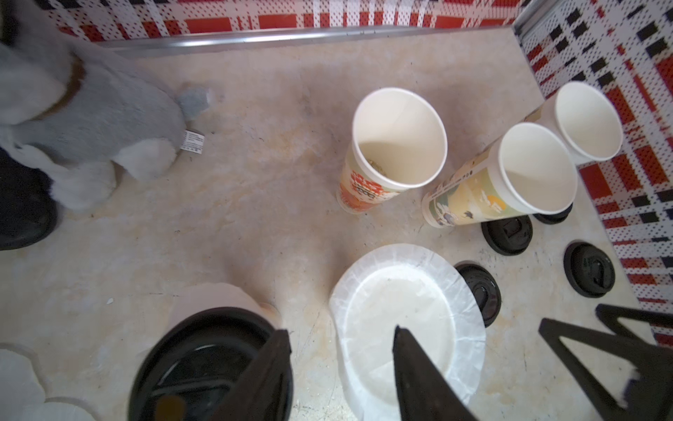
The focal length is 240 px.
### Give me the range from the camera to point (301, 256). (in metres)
approximately 0.332 metres

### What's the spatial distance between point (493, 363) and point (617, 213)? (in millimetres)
approximately 424 millimetres

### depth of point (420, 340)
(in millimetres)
approximately 170 millimetres

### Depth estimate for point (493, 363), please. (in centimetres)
approximately 35.1 centimetres

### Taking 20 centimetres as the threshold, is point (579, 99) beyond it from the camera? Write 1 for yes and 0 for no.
1

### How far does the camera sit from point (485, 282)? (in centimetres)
approximately 35.9 centimetres

